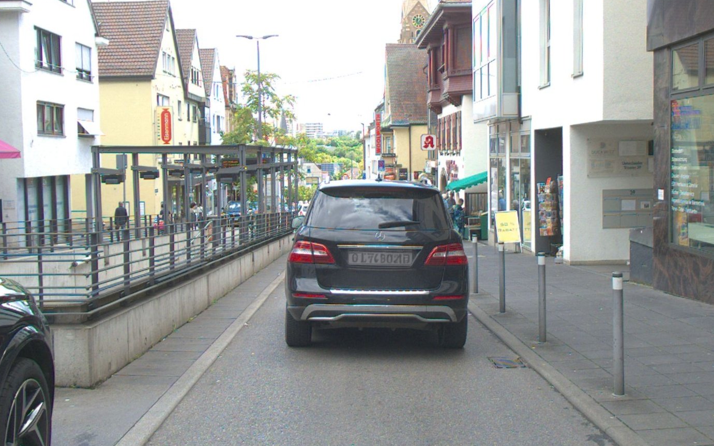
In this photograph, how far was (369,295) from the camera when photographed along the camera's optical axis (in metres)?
7.91

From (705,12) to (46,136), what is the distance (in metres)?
27.2

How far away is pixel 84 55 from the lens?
37.2 meters

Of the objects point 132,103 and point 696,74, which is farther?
point 132,103

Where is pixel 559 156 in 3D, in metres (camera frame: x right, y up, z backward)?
(5.16, 1.63, -21.19)

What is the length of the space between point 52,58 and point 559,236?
72.4 feet

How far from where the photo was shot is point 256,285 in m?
15.2

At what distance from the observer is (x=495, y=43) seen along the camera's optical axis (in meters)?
22.5

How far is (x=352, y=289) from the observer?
806 cm

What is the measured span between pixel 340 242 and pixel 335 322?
2.56 ft

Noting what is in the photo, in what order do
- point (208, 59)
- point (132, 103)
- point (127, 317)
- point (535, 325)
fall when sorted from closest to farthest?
1. point (127, 317)
2. point (535, 325)
3. point (132, 103)
4. point (208, 59)

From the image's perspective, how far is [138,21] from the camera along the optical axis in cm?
5363

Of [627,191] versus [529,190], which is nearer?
[627,191]

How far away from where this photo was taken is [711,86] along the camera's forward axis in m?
10.8

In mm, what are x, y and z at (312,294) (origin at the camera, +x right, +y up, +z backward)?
(-427, -649, -7981)

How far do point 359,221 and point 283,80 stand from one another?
2988cm

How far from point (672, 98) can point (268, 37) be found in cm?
2468

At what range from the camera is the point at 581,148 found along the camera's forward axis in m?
18.0

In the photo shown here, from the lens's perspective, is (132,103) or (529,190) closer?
(529,190)

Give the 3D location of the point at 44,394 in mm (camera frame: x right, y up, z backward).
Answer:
(-1462, -764, -3964)

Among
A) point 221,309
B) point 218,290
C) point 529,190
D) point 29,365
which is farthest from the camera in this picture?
point 529,190

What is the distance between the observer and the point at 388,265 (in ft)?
26.8

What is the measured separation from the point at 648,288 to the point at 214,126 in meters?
63.9
